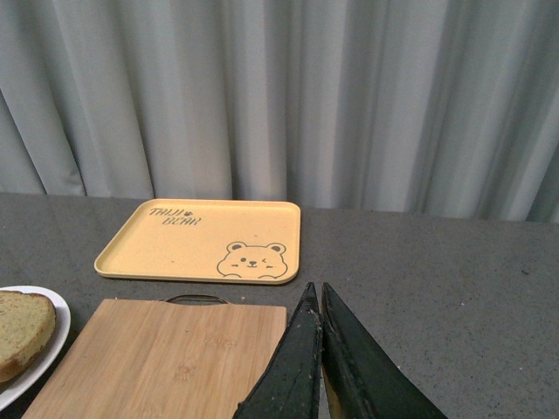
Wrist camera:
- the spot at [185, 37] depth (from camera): 53.9 cm
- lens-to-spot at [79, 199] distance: 72.6 cm
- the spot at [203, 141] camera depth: 63.8 cm
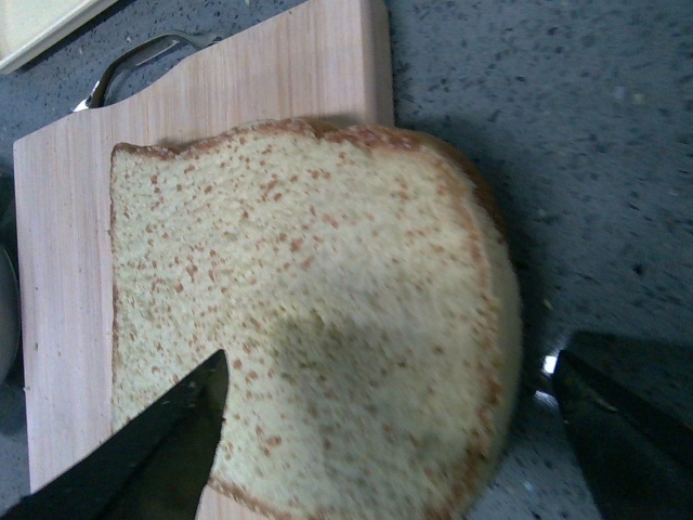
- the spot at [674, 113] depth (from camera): 9.0 cm
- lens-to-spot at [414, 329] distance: 9.2 cm
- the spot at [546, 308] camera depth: 10.5 cm
